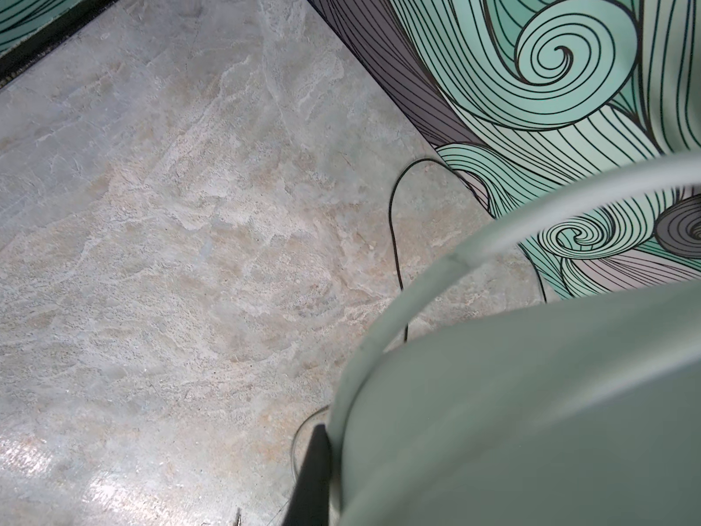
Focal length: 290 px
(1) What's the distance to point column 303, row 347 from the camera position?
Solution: 14.6 in
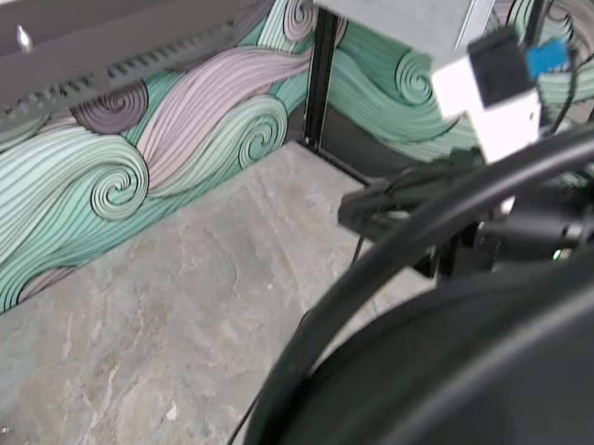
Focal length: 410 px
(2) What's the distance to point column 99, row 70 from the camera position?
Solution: 16.5 in
